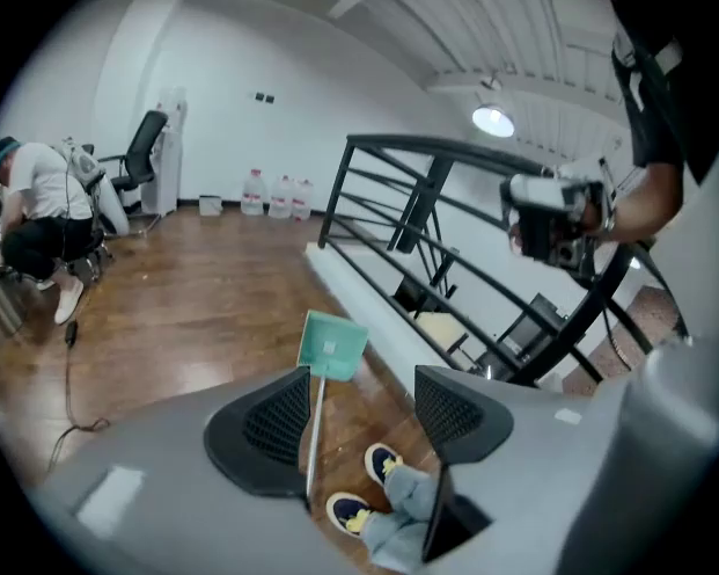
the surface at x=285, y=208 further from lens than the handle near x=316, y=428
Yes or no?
yes
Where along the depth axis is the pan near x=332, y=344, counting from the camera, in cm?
63.1
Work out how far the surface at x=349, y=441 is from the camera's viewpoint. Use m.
0.451
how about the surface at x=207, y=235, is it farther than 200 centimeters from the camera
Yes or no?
no
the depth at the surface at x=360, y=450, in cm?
43.5
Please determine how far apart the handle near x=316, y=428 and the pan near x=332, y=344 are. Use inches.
11.4
